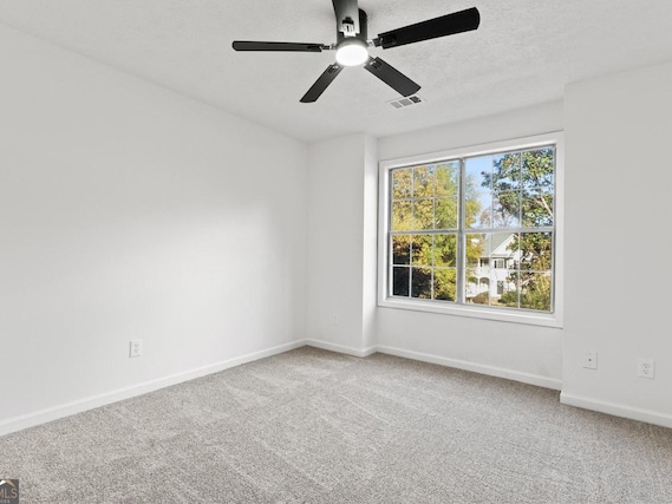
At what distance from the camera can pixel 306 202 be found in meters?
4.72

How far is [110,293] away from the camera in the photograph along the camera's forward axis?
282 centimetres

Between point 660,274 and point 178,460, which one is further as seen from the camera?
point 660,274

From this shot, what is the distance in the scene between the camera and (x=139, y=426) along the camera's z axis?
8.12ft

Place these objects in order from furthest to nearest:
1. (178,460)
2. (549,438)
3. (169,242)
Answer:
(169,242) > (549,438) > (178,460)

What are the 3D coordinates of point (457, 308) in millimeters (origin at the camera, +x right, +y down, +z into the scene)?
(1225, 573, 3946)

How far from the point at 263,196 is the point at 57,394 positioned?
250 centimetres

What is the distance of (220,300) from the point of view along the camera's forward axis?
367 centimetres

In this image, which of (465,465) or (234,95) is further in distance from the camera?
(234,95)

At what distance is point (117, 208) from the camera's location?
2.86 metres

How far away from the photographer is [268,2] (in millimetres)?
2097

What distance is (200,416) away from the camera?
266cm

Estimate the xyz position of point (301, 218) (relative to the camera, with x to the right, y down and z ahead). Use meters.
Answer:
(-0.42, -0.40, 4.65)

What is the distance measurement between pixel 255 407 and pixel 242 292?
4.44 feet

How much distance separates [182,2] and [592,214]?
3.12 meters

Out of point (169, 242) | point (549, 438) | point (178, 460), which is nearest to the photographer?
point (178, 460)

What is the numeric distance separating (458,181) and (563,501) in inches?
116

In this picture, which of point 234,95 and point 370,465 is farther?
point 234,95

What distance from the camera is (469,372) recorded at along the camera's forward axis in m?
3.79

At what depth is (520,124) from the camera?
3613 millimetres

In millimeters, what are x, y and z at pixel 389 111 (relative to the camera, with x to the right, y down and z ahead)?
(499, -1334, 3675)

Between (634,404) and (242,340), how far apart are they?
326 cm

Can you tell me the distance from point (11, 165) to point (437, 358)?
3866mm
